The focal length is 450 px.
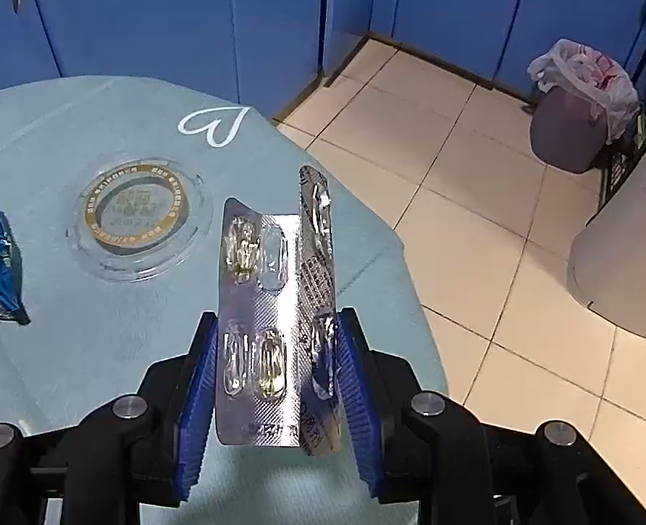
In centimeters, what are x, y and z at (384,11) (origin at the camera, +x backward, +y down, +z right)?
(-129.6, -82.0, 22.3)

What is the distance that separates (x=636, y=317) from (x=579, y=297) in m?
0.155

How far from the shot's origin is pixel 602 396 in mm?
791

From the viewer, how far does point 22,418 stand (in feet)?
0.530

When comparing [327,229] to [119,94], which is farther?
[119,94]

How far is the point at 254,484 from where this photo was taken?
16.1 centimetres

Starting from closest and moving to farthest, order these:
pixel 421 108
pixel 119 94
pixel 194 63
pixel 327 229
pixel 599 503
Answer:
pixel 599 503 → pixel 327 229 → pixel 119 94 → pixel 194 63 → pixel 421 108

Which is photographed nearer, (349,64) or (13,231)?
(13,231)

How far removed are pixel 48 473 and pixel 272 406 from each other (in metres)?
0.062

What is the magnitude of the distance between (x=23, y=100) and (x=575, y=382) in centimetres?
101.7

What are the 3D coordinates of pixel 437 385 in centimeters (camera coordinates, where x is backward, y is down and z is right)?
(-19.1, 5.6, 5.2)

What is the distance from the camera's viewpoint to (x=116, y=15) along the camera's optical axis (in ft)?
1.668

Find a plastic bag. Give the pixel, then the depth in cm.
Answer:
(620, 99), 91.4 cm

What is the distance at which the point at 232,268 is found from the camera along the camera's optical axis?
5.11 inches

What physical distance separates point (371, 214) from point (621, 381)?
2.980ft

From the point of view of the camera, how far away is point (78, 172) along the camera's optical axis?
243mm

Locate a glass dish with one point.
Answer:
(137, 217)

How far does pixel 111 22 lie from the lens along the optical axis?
0.505m

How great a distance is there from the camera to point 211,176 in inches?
9.74
